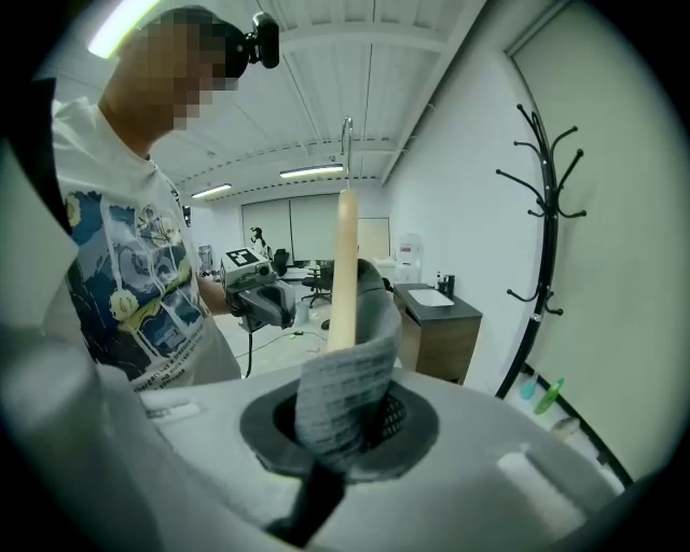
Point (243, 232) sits 480 cm from the camera.
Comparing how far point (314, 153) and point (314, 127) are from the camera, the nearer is point (314, 127).
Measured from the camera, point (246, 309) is 25 cm away.
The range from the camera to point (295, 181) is 418 cm.
